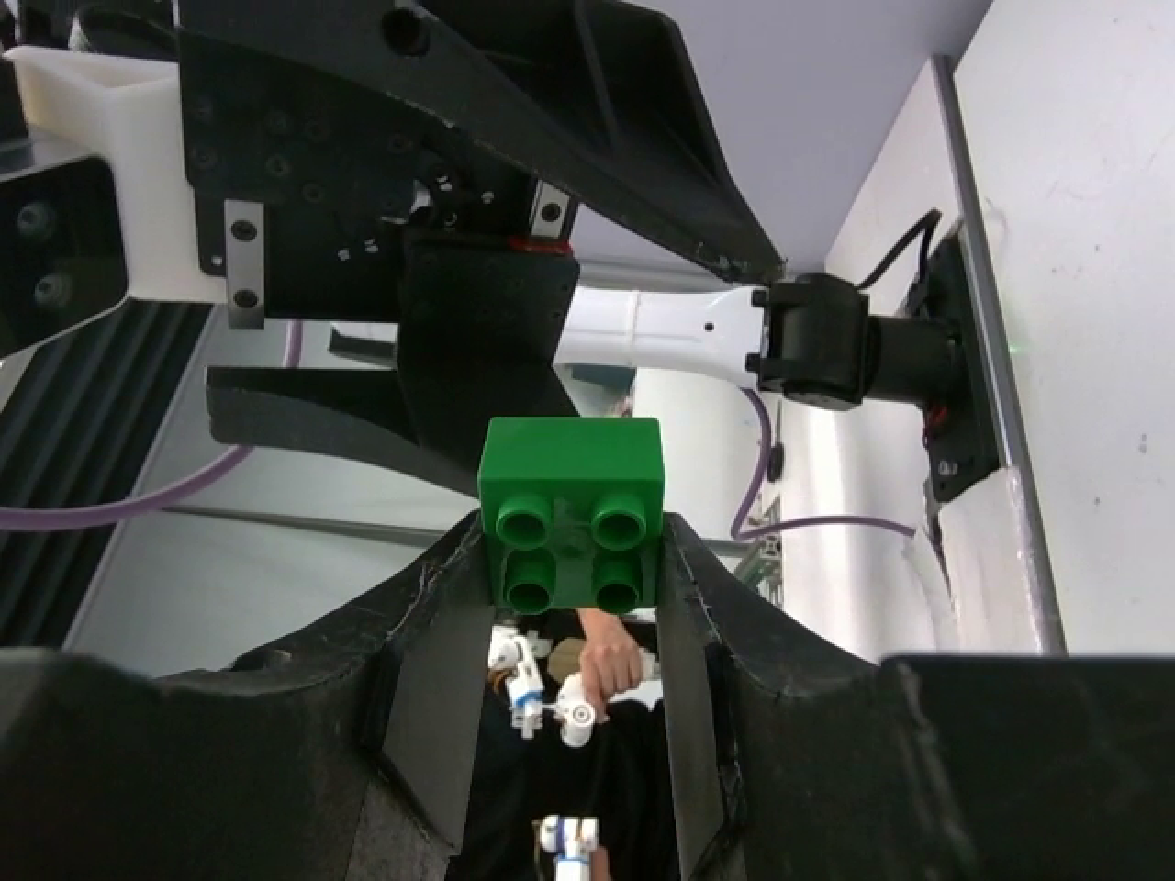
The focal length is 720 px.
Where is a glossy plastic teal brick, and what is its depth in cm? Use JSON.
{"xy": [573, 487], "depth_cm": 12.2}
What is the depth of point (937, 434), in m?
0.525
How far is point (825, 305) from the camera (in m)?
0.489
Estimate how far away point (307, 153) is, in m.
0.163
